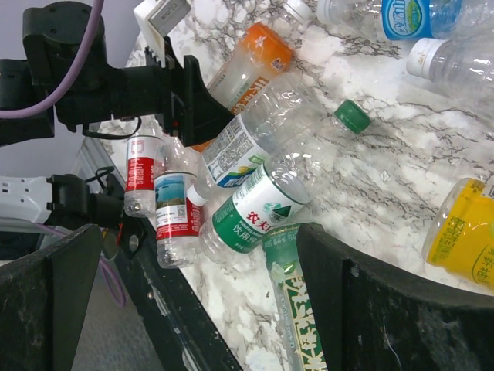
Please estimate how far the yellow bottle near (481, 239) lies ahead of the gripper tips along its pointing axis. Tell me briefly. Around 22 millimeters to go.
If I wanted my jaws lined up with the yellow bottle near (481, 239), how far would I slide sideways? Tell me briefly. Around 171 millimeters right.
